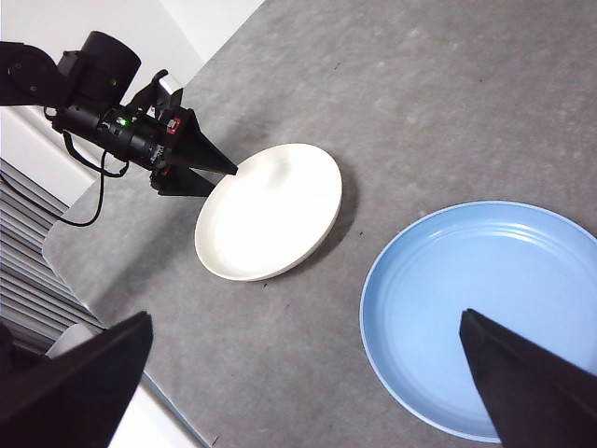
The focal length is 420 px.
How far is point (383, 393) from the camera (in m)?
0.35
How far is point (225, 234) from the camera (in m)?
0.53
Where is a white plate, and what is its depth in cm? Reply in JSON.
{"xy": [268, 215], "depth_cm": 52.3}
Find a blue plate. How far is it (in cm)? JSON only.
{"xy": [515, 261], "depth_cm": 35.8}
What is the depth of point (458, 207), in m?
0.39
